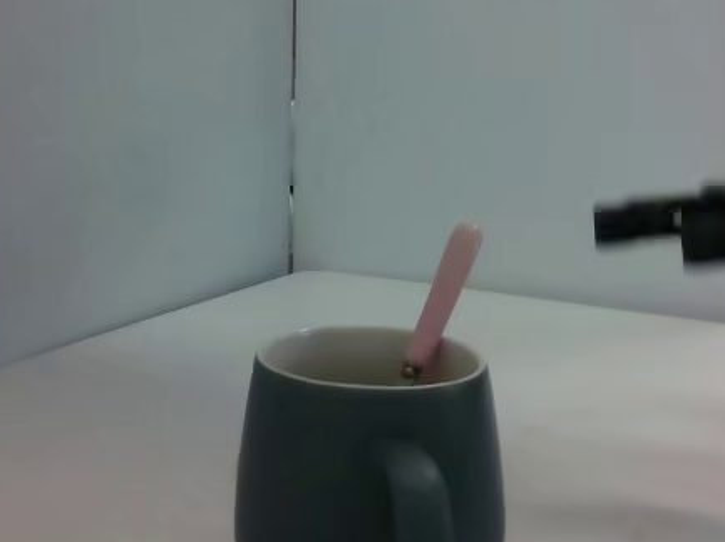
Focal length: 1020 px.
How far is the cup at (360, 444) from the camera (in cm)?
32.4
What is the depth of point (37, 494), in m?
0.464
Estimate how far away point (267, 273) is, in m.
0.948
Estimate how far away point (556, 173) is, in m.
0.853
